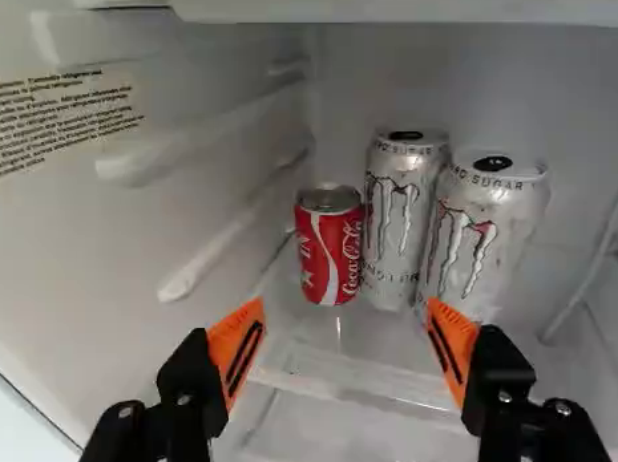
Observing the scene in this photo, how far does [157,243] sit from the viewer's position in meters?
0.205

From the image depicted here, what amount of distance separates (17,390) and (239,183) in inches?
7.32

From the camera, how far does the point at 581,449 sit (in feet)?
0.276

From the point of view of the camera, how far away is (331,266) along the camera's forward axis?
0.263 metres

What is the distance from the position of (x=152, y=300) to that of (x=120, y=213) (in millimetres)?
59

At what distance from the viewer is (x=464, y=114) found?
33.5 centimetres

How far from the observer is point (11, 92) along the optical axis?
13.0cm

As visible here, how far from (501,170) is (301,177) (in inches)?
9.84

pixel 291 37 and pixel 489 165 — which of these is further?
pixel 291 37

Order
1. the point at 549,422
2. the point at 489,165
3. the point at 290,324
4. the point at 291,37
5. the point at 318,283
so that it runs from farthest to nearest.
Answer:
1. the point at 290,324
2. the point at 291,37
3. the point at 318,283
4. the point at 489,165
5. the point at 549,422

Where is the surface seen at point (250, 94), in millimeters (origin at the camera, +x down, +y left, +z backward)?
(-111, 47, -275)

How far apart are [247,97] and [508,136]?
0.271m

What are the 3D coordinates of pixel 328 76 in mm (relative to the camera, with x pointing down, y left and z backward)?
(-174, -24, -369)

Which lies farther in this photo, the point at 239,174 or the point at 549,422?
the point at 239,174

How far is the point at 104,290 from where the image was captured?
176mm

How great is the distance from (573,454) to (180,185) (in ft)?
0.763

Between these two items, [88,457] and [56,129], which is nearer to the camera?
[88,457]

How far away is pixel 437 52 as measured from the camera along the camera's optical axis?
318mm

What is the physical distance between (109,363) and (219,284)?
97 millimetres

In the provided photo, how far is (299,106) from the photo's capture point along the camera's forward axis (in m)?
0.362

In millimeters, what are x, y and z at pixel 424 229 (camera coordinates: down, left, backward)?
(-1, -85, -225)

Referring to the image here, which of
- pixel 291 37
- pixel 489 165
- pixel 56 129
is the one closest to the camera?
pixel 56 129

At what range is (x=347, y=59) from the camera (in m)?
0.353
